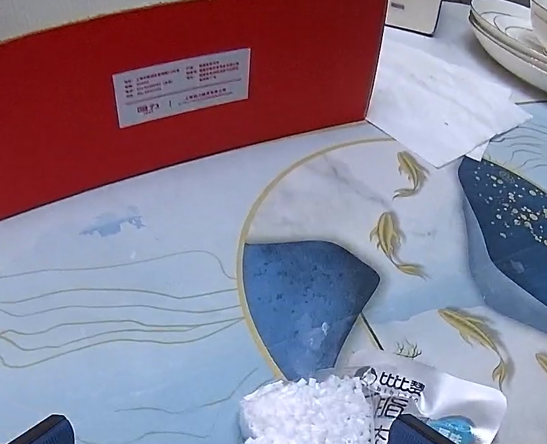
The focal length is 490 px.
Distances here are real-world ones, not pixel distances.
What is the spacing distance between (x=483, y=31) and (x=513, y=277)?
311mm

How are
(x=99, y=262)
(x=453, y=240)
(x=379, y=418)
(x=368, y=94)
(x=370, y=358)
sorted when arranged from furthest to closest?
(x=368, y=94)
(x=453, y=240)
(x=99, y=262)
(x=370, y=358)
(x=379, y=418)

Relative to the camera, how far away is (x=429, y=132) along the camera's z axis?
0.356 metres

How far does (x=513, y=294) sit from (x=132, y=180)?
23.3 centimetres

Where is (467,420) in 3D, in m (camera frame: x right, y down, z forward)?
(0.077, 0.073, 0.168)

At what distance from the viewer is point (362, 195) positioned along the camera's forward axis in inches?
11.64

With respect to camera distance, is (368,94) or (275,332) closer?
(275,332)

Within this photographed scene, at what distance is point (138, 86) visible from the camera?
25.5 cm

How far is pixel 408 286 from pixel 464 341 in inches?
1.62

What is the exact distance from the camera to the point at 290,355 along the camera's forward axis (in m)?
0.212

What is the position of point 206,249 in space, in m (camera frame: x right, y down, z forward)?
(-0.035, 0.014, 0.256)

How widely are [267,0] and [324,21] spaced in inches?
1.70

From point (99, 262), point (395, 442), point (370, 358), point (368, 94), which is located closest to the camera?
point (395, 442)

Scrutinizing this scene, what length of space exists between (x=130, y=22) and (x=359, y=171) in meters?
0.167

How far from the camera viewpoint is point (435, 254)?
265 millimetres

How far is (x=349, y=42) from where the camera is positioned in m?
0.302

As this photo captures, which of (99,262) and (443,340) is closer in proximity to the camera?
(443,340)

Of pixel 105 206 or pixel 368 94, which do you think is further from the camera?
pixel 368 94

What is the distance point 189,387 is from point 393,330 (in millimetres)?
99

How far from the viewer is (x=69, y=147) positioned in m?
0.258

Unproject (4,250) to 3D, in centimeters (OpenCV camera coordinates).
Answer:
(-15.0, 1.2, 24.7)

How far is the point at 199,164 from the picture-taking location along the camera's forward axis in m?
0.309

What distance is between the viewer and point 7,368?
0.637ft
